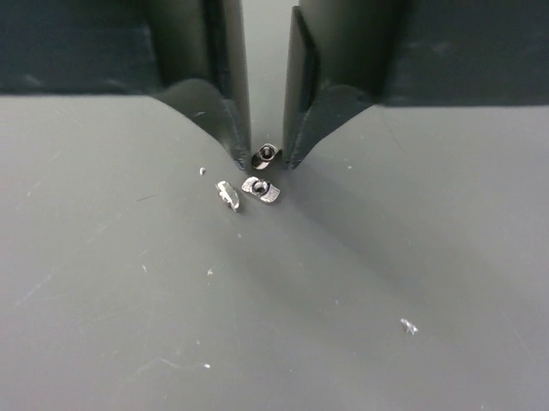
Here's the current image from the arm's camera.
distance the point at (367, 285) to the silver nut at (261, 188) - 5.9 cm.
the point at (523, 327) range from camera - 12.7 cm.
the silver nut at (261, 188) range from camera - 14.4 cm.
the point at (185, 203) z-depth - 14.4 cm.
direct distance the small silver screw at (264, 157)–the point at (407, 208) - 6.5 cm.
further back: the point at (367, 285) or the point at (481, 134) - The point at (481, 134).
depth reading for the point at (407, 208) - 14.3 cm.
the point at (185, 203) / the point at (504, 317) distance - 13.6 cm.
